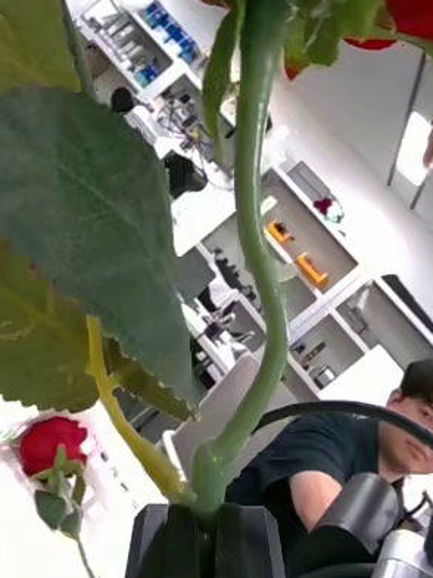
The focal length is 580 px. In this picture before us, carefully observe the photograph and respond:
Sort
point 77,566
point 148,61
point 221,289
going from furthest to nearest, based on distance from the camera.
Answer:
point 148,61 > point 221,289 > point 77,566

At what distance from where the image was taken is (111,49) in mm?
6627

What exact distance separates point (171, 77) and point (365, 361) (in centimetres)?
458.0

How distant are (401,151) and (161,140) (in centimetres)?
348.5

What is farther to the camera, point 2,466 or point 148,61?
point 148,61

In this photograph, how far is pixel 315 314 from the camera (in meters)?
5.872

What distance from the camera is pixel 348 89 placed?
16.493 feet

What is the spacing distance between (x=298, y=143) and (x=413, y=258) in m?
1.712

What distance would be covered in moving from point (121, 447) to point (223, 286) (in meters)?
3.205

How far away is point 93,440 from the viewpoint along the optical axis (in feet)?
2.704

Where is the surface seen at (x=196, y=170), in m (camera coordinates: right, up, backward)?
(-0.075, 0.446, -2.134)

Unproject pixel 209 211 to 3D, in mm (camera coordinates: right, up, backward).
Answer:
(-36, 416, -3058)

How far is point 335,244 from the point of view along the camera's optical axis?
19.534 ft

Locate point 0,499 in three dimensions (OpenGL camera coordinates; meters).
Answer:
(-0.253, -0.245, -0.697)

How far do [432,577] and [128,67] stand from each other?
7068mm

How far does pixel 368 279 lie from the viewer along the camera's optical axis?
5819mm

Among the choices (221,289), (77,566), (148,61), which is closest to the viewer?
(77,566)

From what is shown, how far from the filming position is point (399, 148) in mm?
5049

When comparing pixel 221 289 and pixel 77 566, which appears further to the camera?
pixel 221 289

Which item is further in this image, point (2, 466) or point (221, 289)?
point (221, 289)

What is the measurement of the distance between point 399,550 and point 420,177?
5387 millimetres

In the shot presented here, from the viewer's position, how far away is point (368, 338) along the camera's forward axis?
590.5 cm

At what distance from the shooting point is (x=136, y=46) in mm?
6577
